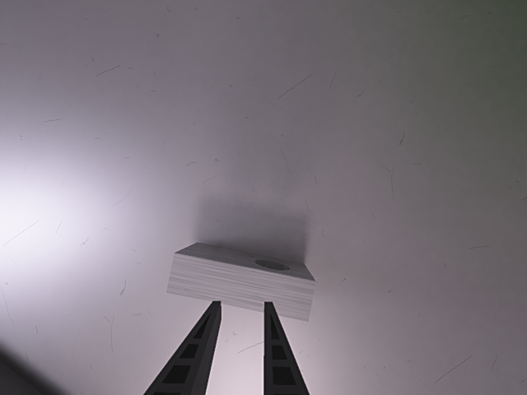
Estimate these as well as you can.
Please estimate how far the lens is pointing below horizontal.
about 87°
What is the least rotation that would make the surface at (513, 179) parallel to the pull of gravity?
about 90°
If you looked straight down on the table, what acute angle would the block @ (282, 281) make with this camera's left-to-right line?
about 11°
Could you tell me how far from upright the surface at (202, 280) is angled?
about 90°
